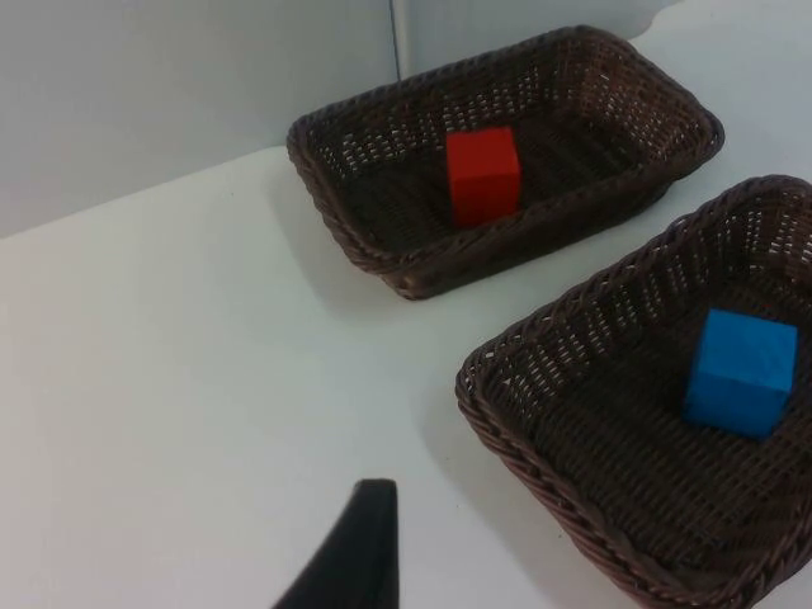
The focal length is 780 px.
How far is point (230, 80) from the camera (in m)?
0.646
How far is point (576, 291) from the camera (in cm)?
48.8
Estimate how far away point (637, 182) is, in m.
0.543
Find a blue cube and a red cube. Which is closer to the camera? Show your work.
Blue cube: at (742, 371), depth ≈ 44.0 cm
Red cube: at (482, 173), depth ≈ 55.8 cm
Comparison: 44.0 < 55.8
Closer to the camera: blue cube
